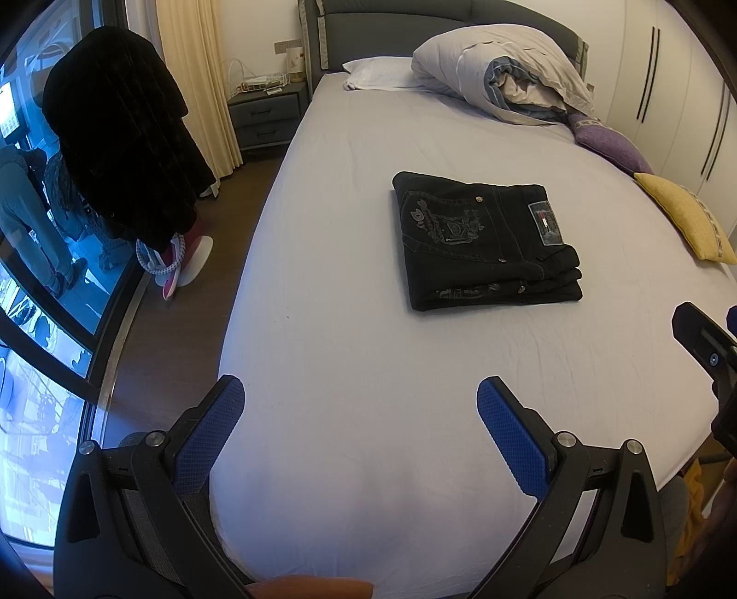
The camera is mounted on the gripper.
How far into the scene is the grey bed sheet @ column 350, row 341, counting from the camera? Answer in a sentence.
Answer: The camera is separated from the grey bed sheet @ column 350, row 341 by 28.8 centimeters.
How far into the scene is the nightstand @ column 267, row 115, counting from the camera? Answer in a sentence.
Answer: The camera is separated from the nightstand @ column 267, row 115 by 141.3 centimeters.
How far into the scene is the spot at pixel column 402, row 167, counting from the camera? Answer in a sentence.
Answer: The camera is separated from the spot at pixel column 402, row 167 by 53.5 centimeters.
How far into the scene is the spot at pixel column 411, row 446, counting from the camera? Answer in a sentence.
Answer: The camera is separated from the spot at pixel column 411, row 446 by 22.0 centimeters.
How far into the scene is the spot at pixel column 569, row 353, counting from the camera? Answer in a sentence.
Answer: The camera is separated from the spot at pixel column 569, row 353 by 26.4 centimeters.
How far into the scene is the spot at pixel column 203, row 146, counting from the camera? Answer in a sentence.
Answer: The camera is separated from the spot at pixel column 203, row 146 by 127.6 centimeters.
